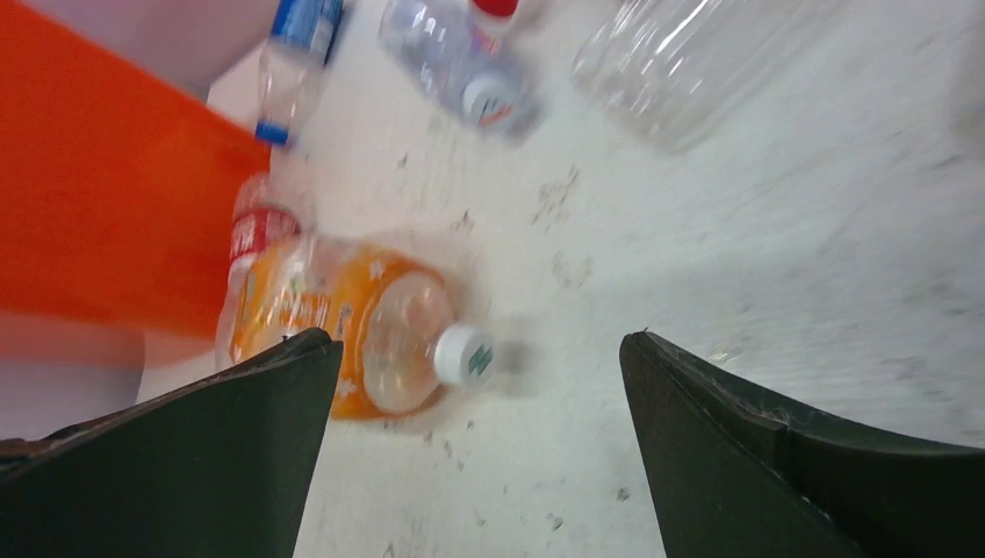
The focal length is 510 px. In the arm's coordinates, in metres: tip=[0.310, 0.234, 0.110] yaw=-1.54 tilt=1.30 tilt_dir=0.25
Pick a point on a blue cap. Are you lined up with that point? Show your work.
Blue cap: pixel (268, 133)
Spot straight below the gripper: (634, 382)
Gap right in the picture ≈ -0.337 m
Gap up in the picture ≈ 0.271 m
Picture right, in the arm's axes = (cos(yaw), sin(yaw)) = (cos(-1.54), sin(-1.54)) = (0.031, -1.000)
Picture up, in the arm's axes = (-sin(yaw), cos(yaw)) = (1.000, 0.031)
Move = gap right · picture right + gap up · picture up = -0.337 · (0.031, -1.000) + 0.271 · (1.000, 0.031) = (0.261, 0.345) m
New position = tip + move = (0.310, 0.234) + (0.261, 0.345) = (0.571, 0.579) m
Distance to move = √(0.261² + 0.345²) = 0.433 m
Lined up (within 0.02 m)? 0.433 ≥ 0.02, so no
